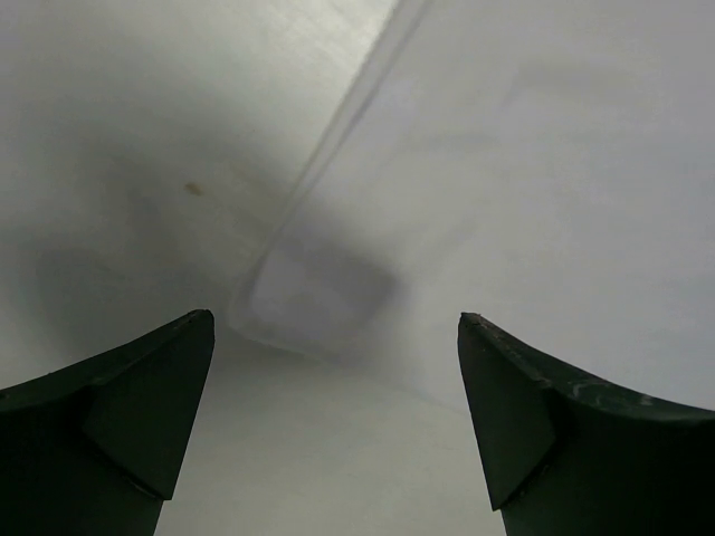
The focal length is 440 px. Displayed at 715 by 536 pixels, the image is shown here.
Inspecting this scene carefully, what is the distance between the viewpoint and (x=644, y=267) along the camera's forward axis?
22.0 cm

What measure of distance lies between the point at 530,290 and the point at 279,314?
0.390 feet

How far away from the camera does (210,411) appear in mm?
198

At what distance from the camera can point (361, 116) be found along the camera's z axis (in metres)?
0.160

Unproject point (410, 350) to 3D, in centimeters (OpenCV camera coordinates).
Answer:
(2.9, 3.7, 20.8)

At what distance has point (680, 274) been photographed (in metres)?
0.227

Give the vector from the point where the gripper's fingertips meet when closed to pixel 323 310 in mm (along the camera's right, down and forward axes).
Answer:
(-6, 0, 40)

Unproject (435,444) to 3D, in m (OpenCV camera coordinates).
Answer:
(0.047, 0.094, 0.239)

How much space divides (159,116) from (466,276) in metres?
0.139

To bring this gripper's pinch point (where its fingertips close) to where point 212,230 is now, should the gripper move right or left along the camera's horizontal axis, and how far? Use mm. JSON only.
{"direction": "left", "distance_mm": 46}

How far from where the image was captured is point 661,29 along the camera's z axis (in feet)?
0.564

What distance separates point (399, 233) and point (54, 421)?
0.137 metres

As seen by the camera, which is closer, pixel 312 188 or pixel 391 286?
pixel 312 188

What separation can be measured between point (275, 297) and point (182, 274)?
0.038 metres

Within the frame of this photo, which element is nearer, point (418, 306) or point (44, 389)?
point (44, 389)

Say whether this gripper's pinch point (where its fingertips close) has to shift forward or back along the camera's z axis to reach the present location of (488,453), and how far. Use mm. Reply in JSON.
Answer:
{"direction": "back", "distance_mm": 33}

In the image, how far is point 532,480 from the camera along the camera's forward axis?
0.289 feet

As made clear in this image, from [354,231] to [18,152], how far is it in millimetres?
118

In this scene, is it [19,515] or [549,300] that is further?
[549,300]

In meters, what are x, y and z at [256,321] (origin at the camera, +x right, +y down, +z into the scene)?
(-0.039, 0.020, 0.184)

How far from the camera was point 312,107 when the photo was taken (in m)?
0.156

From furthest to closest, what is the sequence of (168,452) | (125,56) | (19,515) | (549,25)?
(549,25) → (125,56) → (168,452) → (19,515)

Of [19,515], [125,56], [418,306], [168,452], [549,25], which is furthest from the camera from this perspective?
[418,306]

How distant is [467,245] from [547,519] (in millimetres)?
125

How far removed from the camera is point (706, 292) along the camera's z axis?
0.777 ft

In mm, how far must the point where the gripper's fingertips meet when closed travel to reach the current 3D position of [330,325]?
45

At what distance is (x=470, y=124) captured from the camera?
17.1 centimetres
